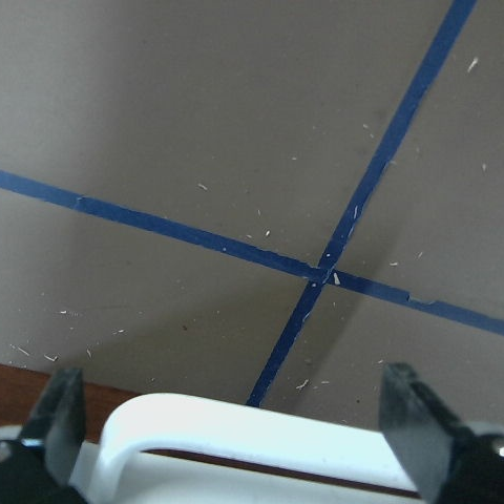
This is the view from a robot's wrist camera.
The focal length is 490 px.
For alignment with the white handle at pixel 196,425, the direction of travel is left.
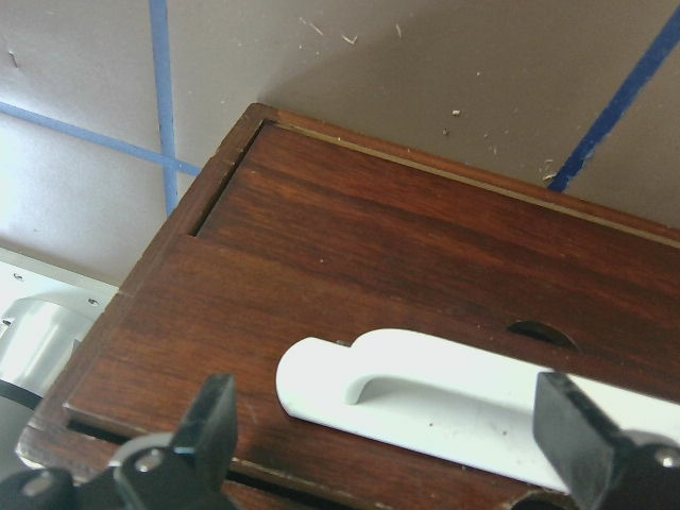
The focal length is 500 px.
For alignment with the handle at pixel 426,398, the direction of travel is right.
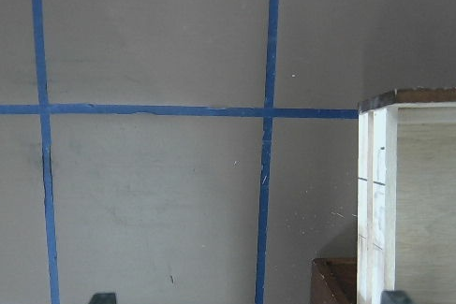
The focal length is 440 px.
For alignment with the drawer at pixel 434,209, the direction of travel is right.
